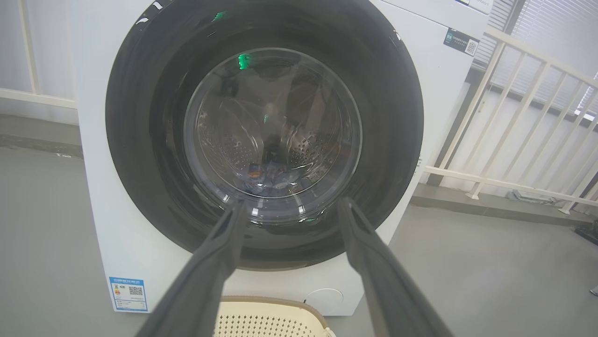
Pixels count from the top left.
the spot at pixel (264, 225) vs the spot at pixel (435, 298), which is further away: spot at pixel (435, 298)
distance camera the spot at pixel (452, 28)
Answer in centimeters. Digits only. 34.3
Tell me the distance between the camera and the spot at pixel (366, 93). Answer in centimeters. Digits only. 34.8
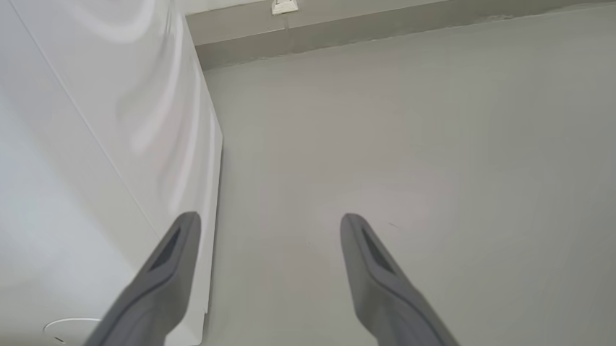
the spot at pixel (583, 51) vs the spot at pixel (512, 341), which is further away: spot at pixel (583, 51)
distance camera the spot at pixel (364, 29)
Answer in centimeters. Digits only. 94.6
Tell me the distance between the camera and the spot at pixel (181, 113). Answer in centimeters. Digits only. 43.9
